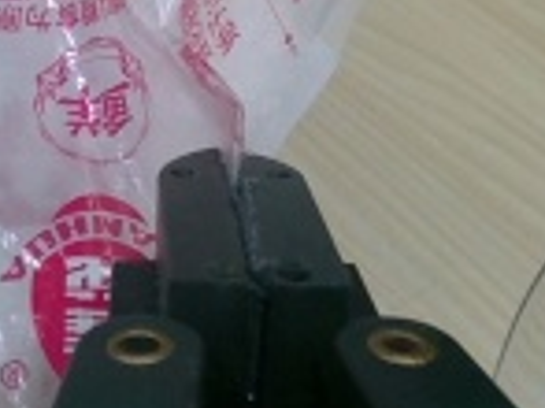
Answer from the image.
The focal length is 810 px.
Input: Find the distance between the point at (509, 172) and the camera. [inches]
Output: 12.7
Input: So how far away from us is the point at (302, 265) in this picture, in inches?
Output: 3.6
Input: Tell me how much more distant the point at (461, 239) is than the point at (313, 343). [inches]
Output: 8.4
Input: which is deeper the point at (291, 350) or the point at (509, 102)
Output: point at (509, 102)
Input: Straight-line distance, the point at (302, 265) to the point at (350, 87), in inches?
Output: 10.0
